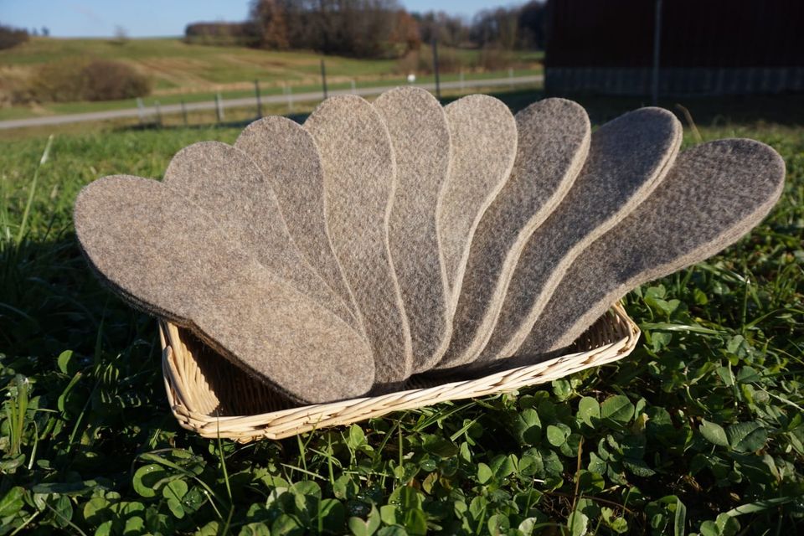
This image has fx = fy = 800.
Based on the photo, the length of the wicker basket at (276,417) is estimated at 35 cm.
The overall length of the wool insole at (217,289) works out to 27 cm.
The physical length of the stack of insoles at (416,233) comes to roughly 56 cm.
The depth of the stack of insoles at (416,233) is 65 cm.
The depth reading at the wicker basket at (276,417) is 59 cm.
